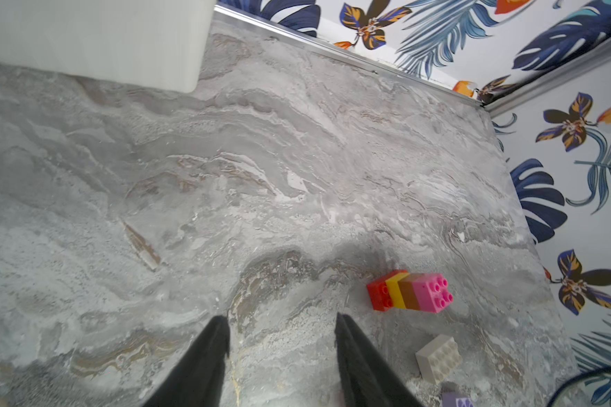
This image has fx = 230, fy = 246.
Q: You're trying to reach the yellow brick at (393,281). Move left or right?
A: right
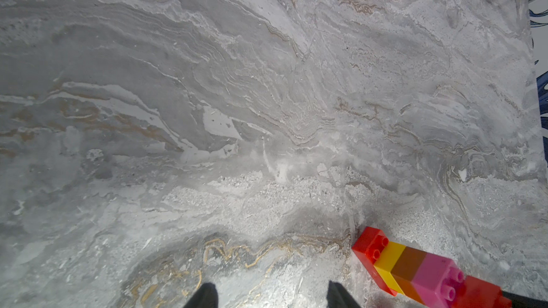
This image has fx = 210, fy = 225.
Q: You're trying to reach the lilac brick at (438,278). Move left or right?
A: right
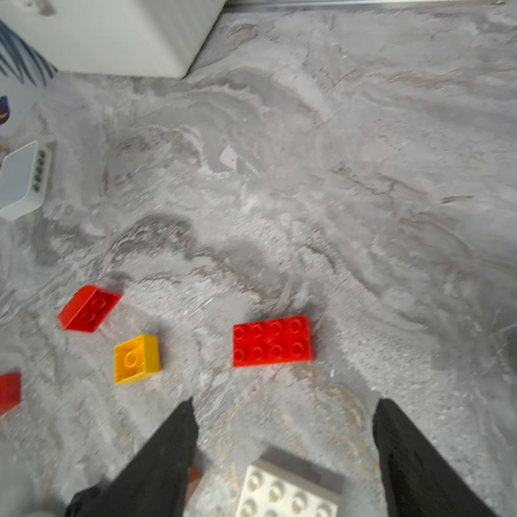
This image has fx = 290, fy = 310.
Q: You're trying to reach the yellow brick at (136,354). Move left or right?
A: left
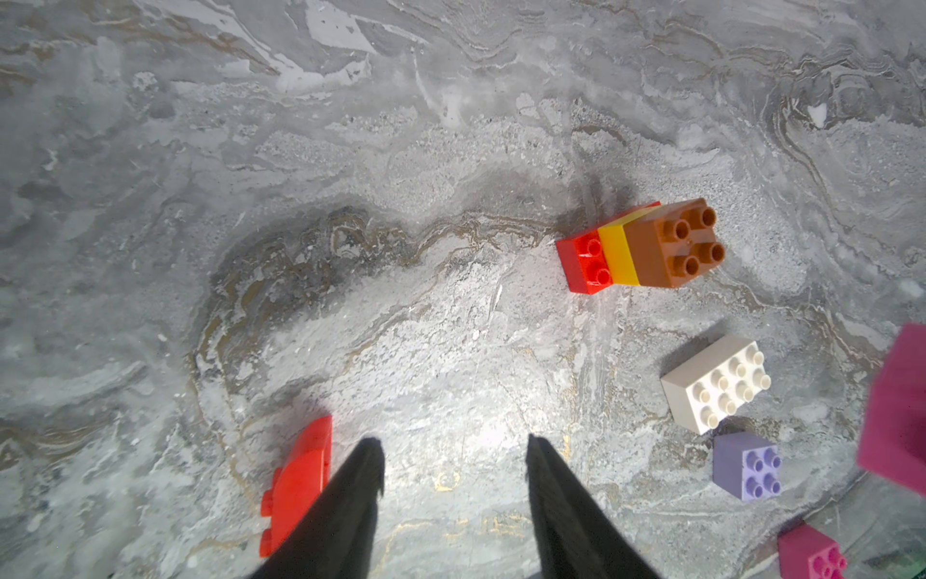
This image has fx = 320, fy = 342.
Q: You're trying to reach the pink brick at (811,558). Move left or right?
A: right
